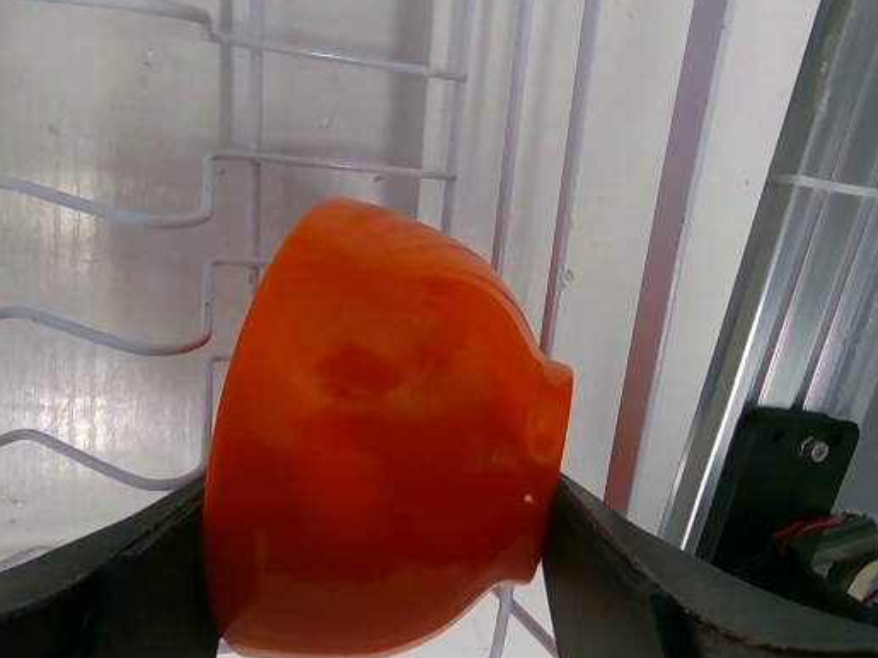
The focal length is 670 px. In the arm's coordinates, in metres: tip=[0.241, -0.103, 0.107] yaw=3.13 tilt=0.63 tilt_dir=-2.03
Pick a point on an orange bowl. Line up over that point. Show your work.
Orange bowl: at (389, 438)
Going straight down, the gripper lands at: (392, 484)
Offset right in the image: about -0.007 m
Offset up in the image: about 0.021 m
Image right, in the arm's axes = (cos(yaw), sin(yaw)) = (cos(3.13), sin(3.13)) = (-1.000, 0.012)
Image up, in the arm's axes = (-sin(yaw), cos(yaw)) = (-0.012, -1.000)
Move = offset right * image right + offset up * image up = -0.007 * (-1.000, 0.012) + 0.021 * (-0.012, -1.000) = (0.007, -0.021) m
Target = tip + move = (0.241, -0.103) + (0.007, -0.021) = (0.248, -0.124) m
Distance to move = sqrt(0.007^2 + (-0.021)^2) = 0.022 m
Lined up before moving (within 0.02 m)? 0.022 >= 0.02, so no
